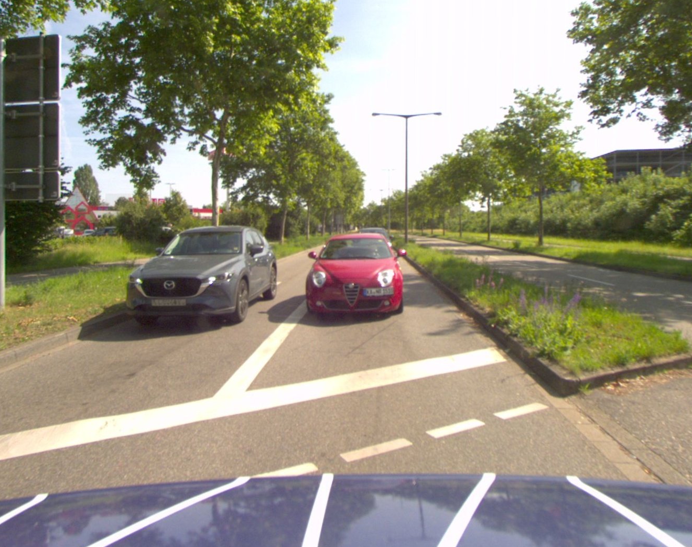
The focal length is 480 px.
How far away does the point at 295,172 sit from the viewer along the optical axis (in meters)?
33.9

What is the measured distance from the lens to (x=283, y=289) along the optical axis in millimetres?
13544

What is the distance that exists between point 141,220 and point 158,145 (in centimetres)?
1118

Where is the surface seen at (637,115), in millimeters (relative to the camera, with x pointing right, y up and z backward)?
(11718, 6417, -19349)

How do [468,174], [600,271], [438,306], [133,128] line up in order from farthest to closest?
[468,174]
[600,271]
[133,128]
[438,306]

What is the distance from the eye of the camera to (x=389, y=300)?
333 inches

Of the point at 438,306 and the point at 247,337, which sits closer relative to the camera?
the point at 247,337

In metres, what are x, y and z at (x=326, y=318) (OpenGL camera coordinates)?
(-0.36, -0.72, -7.99)

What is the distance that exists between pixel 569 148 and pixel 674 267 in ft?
53.4

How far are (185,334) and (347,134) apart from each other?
28.8 m

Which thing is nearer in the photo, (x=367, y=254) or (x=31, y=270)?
(x=367, y=254)

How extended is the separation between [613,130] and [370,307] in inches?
621

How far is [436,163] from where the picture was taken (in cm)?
6310

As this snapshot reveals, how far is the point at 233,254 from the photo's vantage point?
9454 millimetres

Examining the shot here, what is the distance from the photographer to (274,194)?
1437 inches

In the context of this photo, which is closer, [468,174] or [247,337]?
[247,337]

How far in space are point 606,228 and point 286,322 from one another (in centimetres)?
4478

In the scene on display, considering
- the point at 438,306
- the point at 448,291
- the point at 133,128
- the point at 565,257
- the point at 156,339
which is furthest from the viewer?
the point at 565,257

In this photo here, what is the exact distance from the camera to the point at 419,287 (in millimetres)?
13241

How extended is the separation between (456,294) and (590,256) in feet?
52.4

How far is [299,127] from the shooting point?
1207 inches

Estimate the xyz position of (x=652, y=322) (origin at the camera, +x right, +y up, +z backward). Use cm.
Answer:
(535, -84, -871)

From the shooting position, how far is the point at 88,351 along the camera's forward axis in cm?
693
